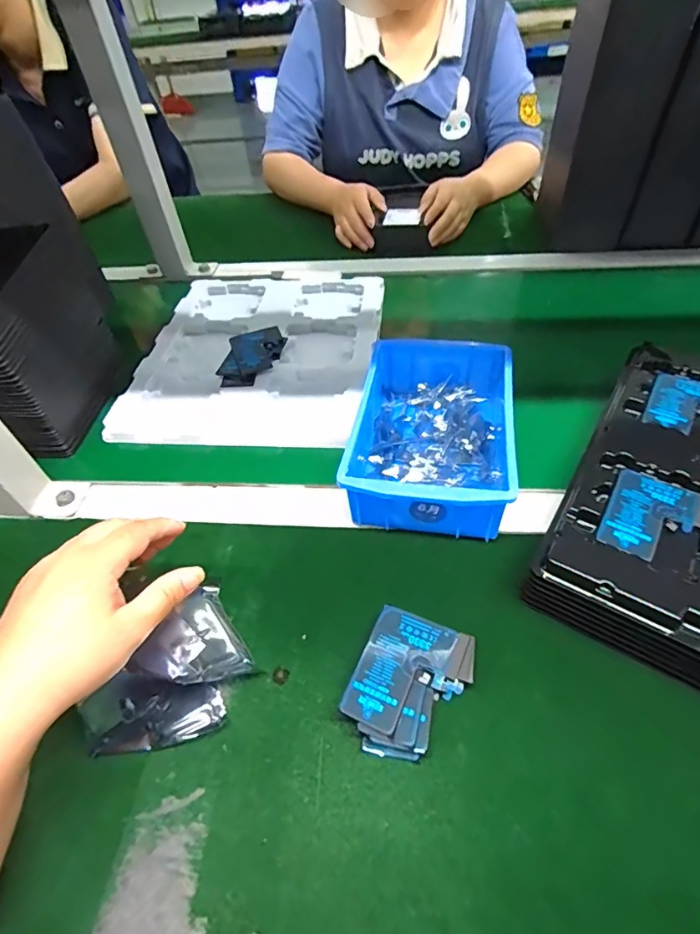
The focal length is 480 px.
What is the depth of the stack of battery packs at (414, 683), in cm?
30.8
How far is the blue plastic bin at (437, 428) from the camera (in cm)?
43.1
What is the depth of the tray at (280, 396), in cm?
58.1
